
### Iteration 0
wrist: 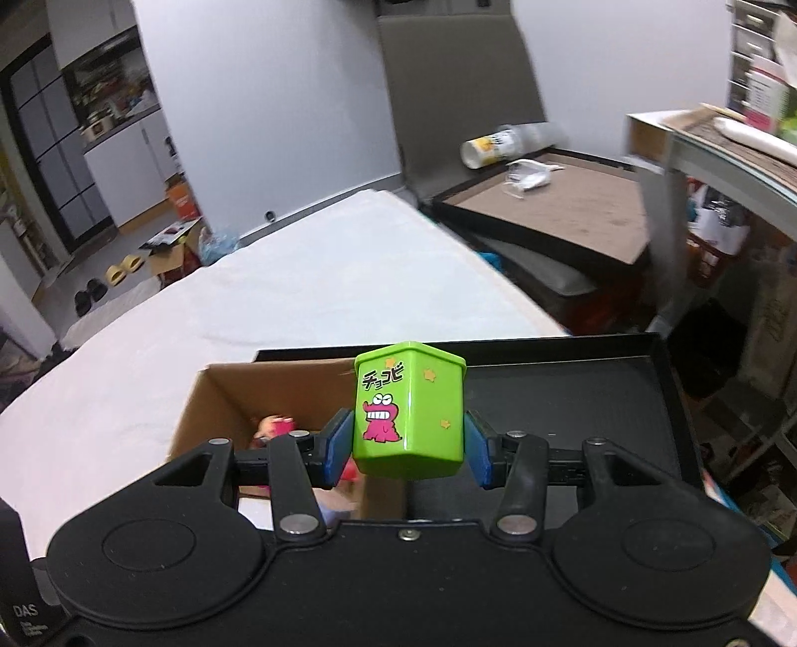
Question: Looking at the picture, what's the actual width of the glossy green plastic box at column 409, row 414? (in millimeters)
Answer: 40 mm


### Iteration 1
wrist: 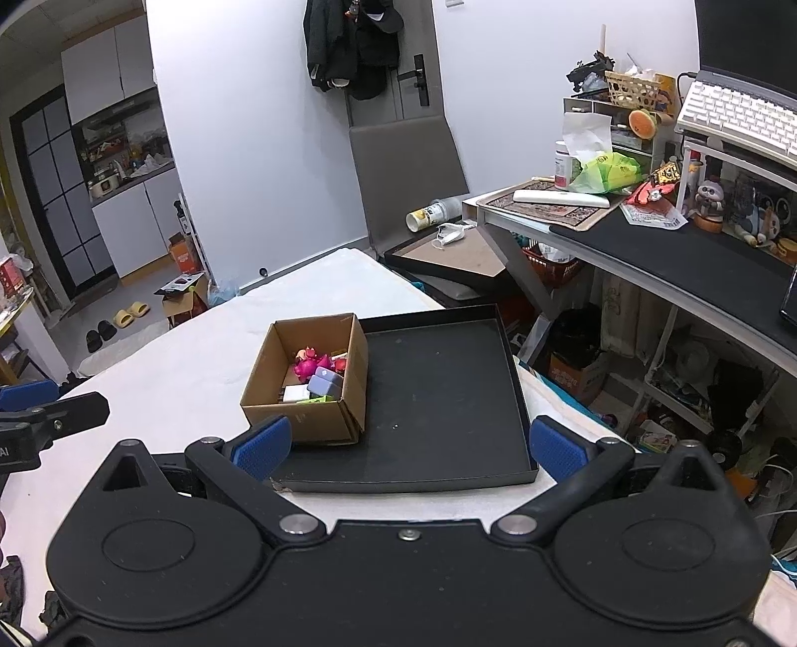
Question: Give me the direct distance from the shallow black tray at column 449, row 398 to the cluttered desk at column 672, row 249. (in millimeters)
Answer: 397 mm

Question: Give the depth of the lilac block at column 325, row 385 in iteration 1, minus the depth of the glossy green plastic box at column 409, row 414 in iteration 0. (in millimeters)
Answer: 422 mm

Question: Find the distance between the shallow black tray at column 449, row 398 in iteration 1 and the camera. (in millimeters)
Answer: 549 mm

